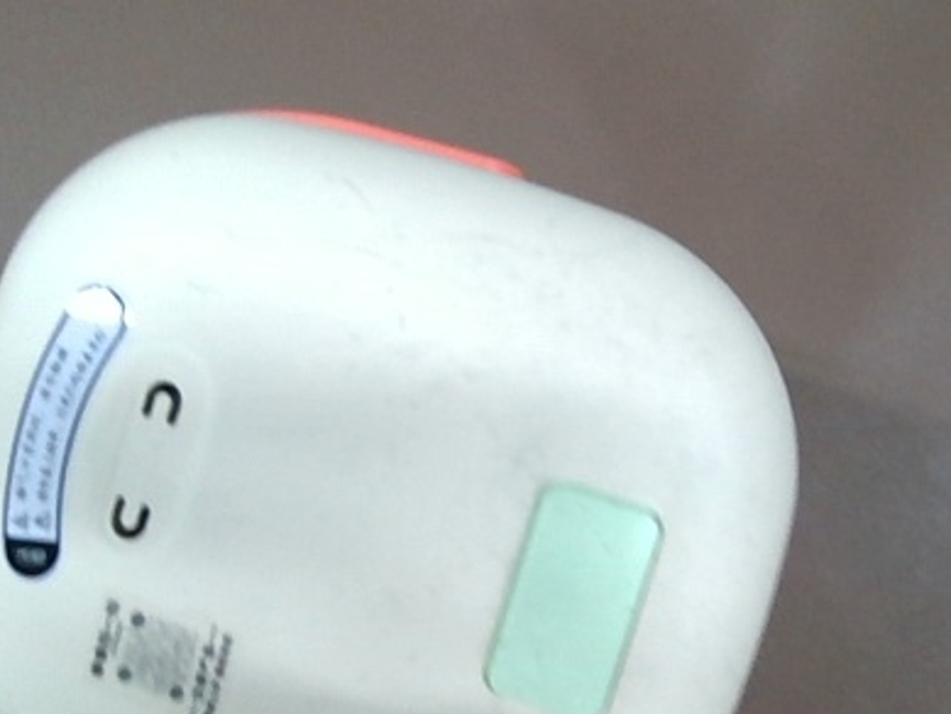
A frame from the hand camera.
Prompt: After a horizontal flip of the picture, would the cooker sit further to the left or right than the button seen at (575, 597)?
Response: right

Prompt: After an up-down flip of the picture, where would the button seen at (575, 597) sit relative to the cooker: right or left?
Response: right

